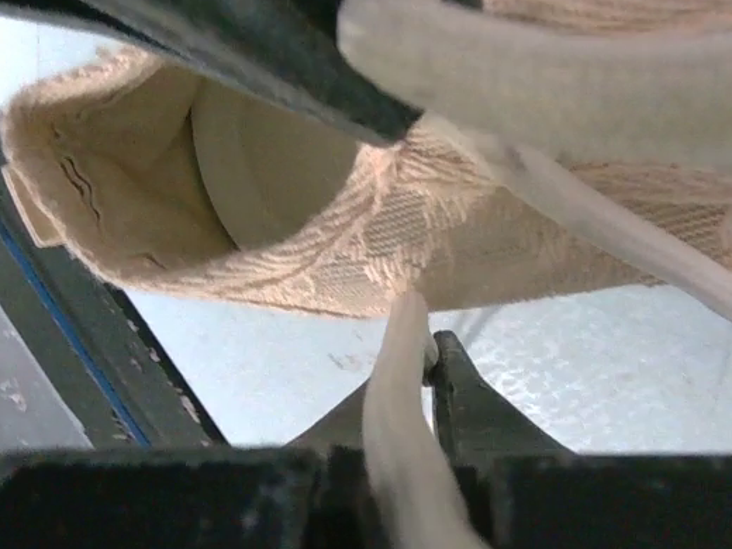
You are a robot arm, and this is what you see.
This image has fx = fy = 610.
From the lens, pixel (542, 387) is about 162 millimeters away.
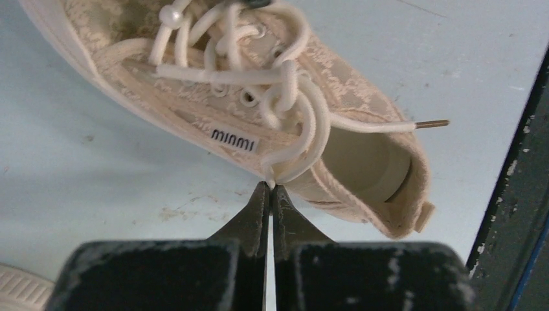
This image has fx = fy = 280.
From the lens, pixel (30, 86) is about 165 millimeters away.
